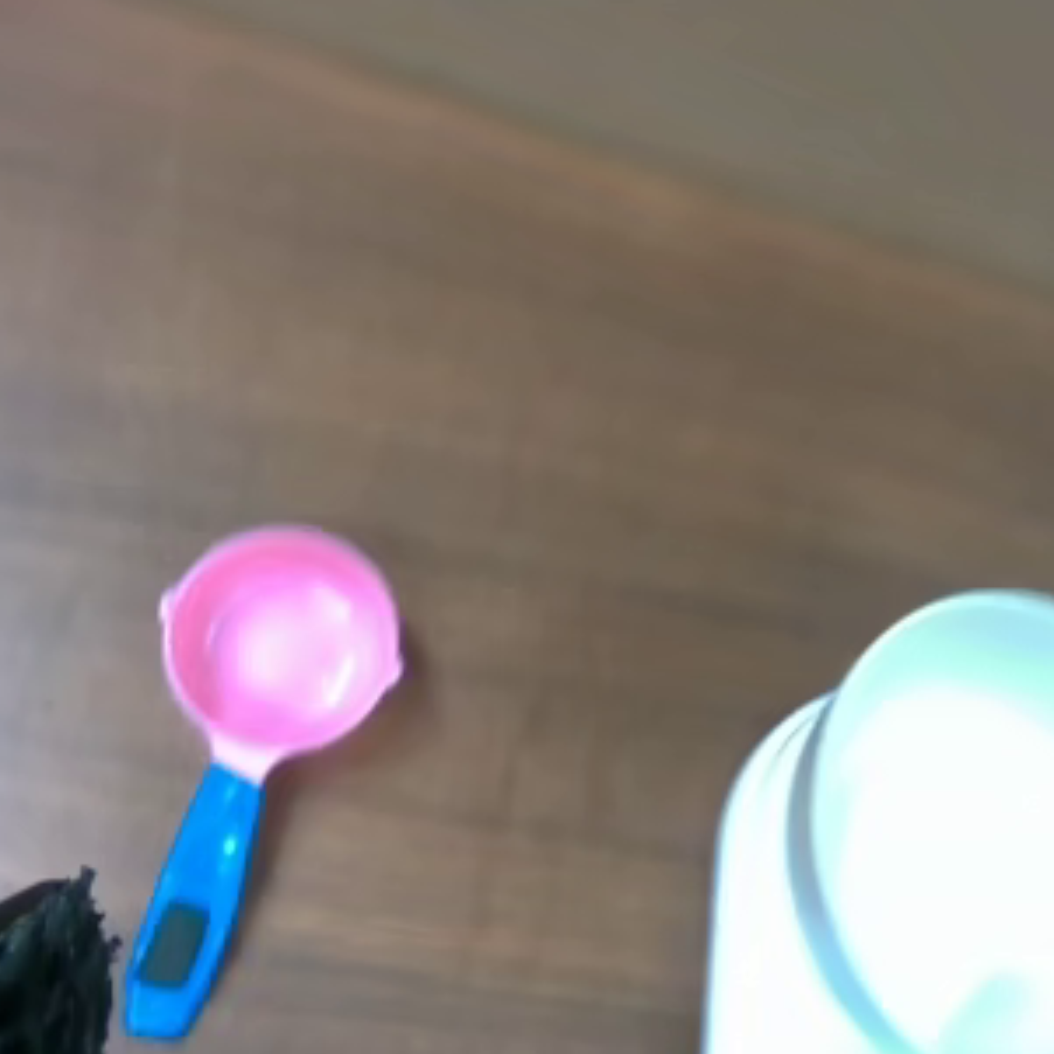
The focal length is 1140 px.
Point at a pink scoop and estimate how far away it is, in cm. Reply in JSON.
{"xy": [281, 628], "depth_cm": 40.0}
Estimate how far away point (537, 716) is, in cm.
42.8
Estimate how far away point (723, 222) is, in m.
0.559
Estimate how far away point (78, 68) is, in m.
0.476
